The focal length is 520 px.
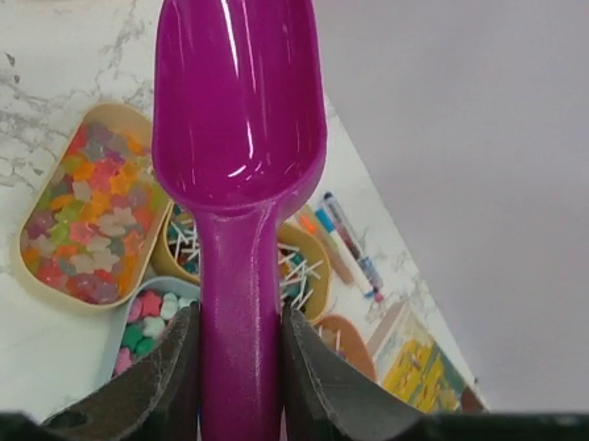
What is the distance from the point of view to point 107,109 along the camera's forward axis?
46.1 centimetres

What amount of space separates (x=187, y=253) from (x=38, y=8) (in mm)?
283

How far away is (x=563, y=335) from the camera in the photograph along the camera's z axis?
2.019 feet

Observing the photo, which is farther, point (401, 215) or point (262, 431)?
point (401, 215)

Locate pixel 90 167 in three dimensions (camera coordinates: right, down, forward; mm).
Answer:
(-182, -47, 447)

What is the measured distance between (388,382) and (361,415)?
531 mm

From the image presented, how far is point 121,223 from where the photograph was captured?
44.4 cm

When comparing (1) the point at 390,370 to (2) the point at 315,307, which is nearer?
(2) the point at 315,307

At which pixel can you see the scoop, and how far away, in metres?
[240, 88], 0.184 metres

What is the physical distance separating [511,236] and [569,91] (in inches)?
6.65

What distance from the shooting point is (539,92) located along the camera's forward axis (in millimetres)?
555

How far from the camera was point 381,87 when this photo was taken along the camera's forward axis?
26.46 inches

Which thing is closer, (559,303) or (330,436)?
(330,436)

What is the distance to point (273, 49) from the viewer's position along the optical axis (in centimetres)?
19.0

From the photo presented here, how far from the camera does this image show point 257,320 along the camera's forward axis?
135 millimetres

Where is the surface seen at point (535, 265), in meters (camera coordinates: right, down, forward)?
(0.276, 0.052, 0.612)

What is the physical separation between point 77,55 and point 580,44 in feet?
1.595

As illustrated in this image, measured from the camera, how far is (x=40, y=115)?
1.490ft
